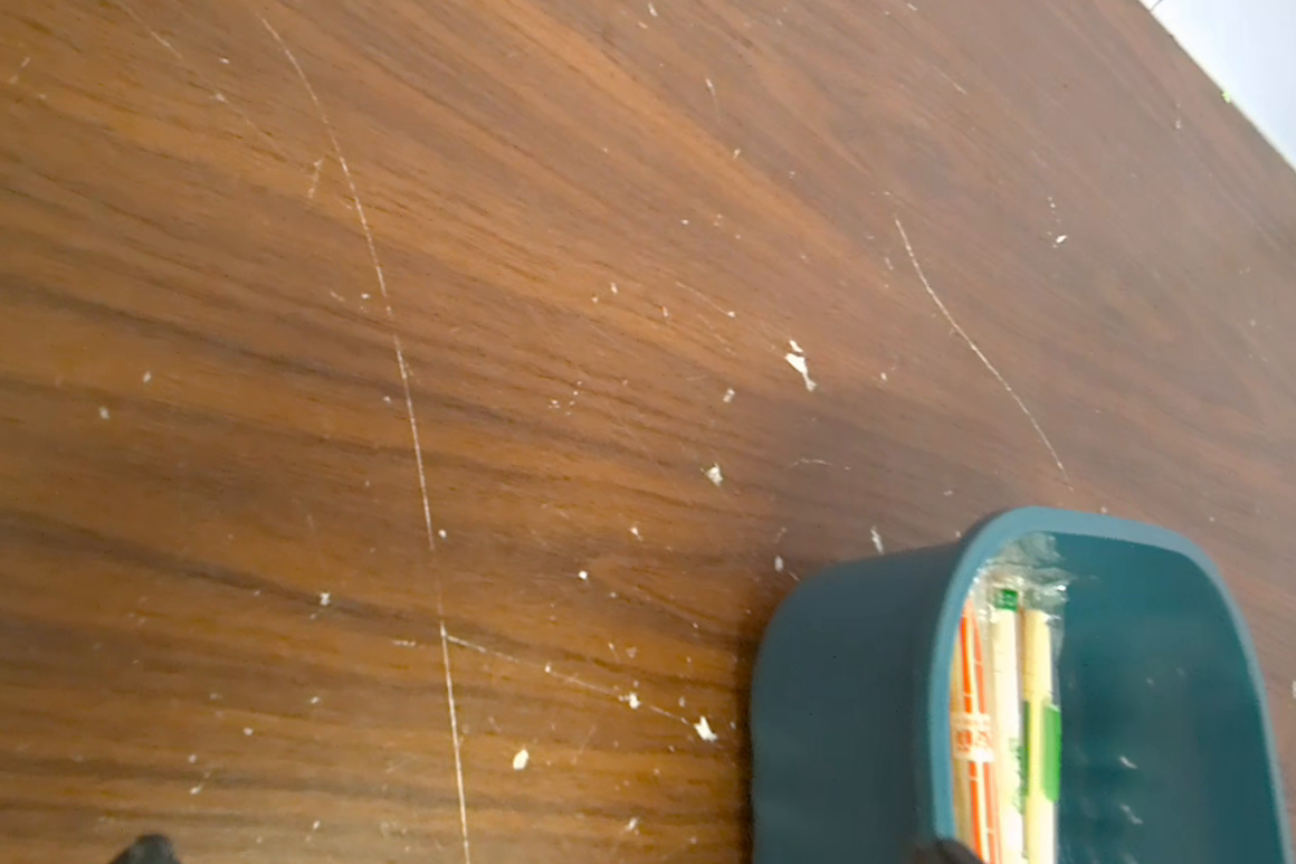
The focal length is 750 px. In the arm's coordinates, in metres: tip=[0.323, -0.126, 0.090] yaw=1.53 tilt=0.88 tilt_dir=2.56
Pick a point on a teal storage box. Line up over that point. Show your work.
Teal storage box: pixel (1174, 831)
Spot straight below the gripper: (349, 758)
Gap right in the picture ≈ 0.254 m
Gap up in the picture ≈ -0.034 m
Picture right, in the arm's axes = (cos(yaw), sin(yaw)) = (cos(1.53), sin(1.53)) = (0.041, 0.999)
Picture up, in the arm's axes = (-sin(yaw), cos(yaw)) = (-0.999, 0.041)
Move = gap right * picture right + gap up * picture up = 0.254 * (0.041, 0.999) + (-0.034) * (-0.999, 0.041) = (0.044, 0.252) m
Goal = tip + move = (0.323, -0.126) + (0.044, 0.252) = (0.367, 0.126) m
Distance to move = sqrt(0.044^2 + 0.252^2) = 0.256 m
Lined up already (within 0.02 m)? 0.256 >= 0.02, so no
